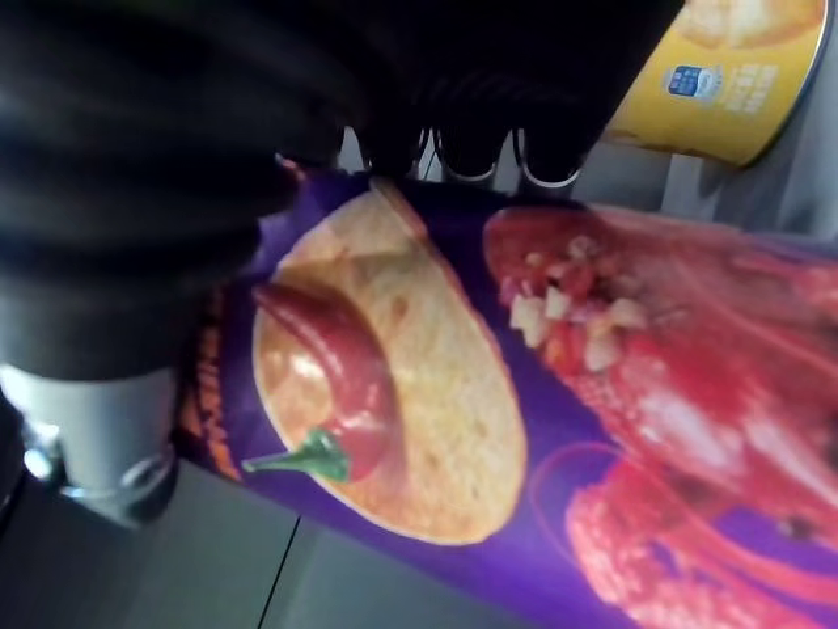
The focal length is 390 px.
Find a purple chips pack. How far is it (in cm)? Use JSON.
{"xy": [550, 392], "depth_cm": 6.0}
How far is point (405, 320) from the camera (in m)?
0.067
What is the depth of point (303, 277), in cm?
7.1
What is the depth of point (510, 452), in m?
0.062
